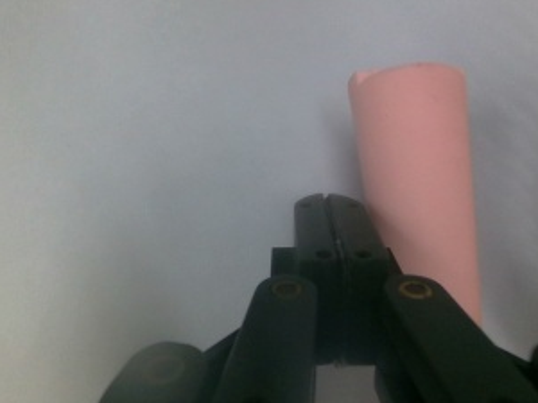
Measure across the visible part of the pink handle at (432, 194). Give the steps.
Physical span ≈ 2.2 cm
Edge pixels: (367, 199), (473, 191)
Span in pixels = sqrt((473 - 367)^2 + (199 - 191)^2) = 106 px
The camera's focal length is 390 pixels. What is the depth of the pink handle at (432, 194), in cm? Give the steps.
Distance from the camera = focal length * physical span / span in pixels = 390 * 2.2 / 106 = 8.1 cm
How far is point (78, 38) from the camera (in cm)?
15.1
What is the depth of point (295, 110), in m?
0.133
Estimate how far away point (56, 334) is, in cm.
12.4
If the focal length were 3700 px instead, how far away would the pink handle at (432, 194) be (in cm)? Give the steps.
Distance from the camera = focal length * physical span / span in pixels = 3700 * 2.2 / 106 = 76.8 cm
